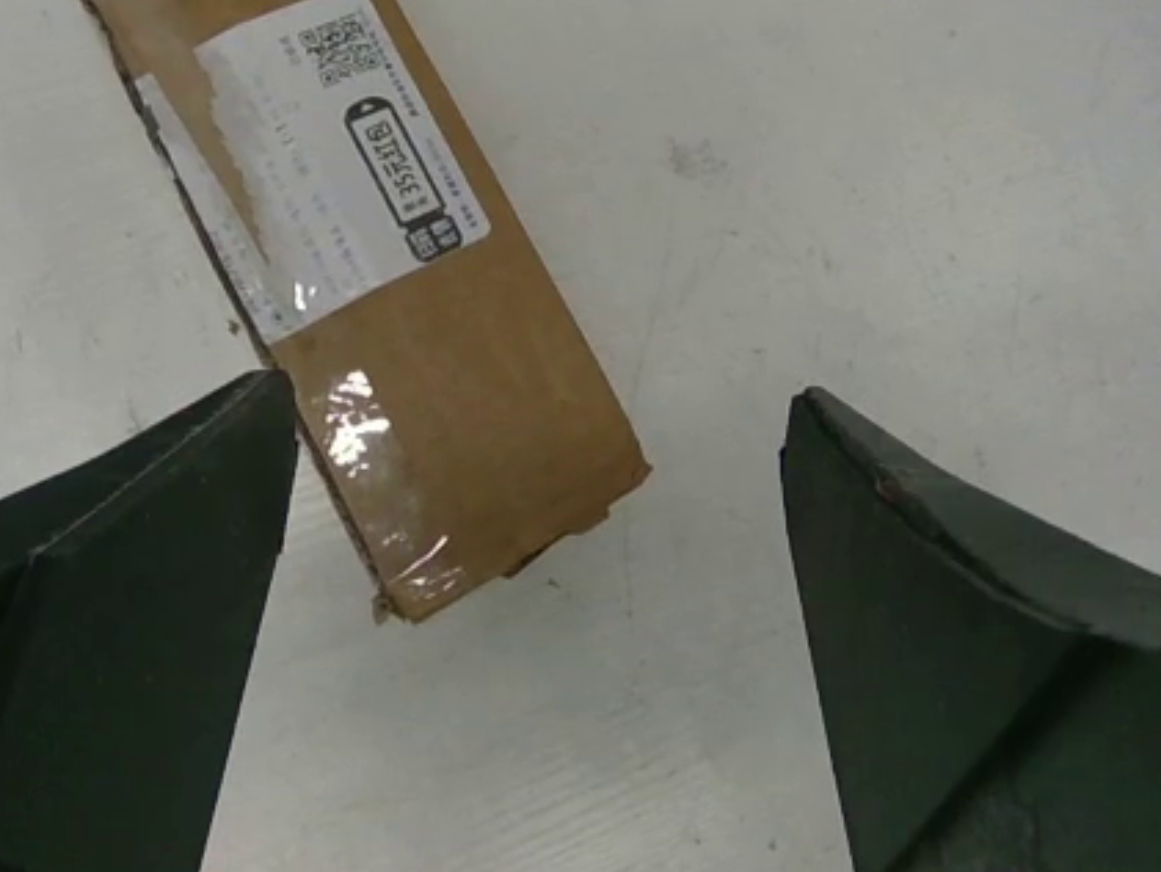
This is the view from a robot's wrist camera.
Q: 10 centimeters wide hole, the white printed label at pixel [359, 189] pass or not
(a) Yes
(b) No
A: (a) Yes
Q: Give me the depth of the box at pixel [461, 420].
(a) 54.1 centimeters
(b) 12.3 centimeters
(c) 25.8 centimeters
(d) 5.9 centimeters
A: (c) 25.8 centimeters
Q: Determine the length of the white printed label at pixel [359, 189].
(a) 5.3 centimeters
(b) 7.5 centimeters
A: (b) 7.5 centimeters
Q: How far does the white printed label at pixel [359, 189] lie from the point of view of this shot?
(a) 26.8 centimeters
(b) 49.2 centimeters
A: (a) 26.8 centimeters
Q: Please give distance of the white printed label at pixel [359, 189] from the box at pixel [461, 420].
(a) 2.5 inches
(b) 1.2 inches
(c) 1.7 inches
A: (a) 2.5 inches
